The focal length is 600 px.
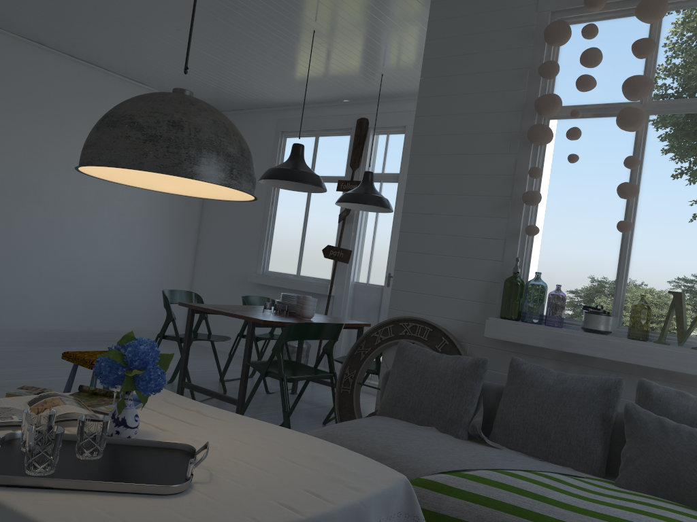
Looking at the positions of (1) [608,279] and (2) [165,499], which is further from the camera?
(1) [608,279]

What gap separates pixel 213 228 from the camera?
9423 millimetres

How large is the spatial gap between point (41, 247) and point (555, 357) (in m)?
6.53

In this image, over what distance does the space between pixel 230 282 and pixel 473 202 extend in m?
5.54

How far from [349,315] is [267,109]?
338 cm

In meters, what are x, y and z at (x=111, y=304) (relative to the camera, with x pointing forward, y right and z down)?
(8.55, -3.35, 0.47)

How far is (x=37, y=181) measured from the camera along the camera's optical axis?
754 cm

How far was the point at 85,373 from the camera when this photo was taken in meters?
6.23

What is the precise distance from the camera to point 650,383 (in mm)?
3118

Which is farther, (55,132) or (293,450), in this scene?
(55,132)

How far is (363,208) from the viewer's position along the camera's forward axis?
695 cm

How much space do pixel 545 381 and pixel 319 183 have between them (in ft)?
9.60

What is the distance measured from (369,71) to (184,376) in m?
3.86

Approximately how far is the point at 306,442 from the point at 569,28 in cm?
312

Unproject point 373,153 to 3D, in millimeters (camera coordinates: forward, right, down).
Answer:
(7801, 321, -1536)

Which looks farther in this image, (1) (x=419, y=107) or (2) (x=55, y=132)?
(2) (x=55, y=132)

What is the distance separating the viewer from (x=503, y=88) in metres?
4.21

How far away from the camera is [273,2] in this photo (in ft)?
17.5

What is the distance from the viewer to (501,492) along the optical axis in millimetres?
2657

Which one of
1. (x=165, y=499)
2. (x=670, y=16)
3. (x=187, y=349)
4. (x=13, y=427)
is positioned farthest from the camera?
(x=187, y=349)

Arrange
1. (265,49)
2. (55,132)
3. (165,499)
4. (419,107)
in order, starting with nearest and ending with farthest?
(165,499)
(419,107)
(265,49)
(55,132)

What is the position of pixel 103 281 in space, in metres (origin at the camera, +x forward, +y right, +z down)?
(8.40, -3.42, 0.14)

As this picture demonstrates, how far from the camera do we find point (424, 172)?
4.52 meters
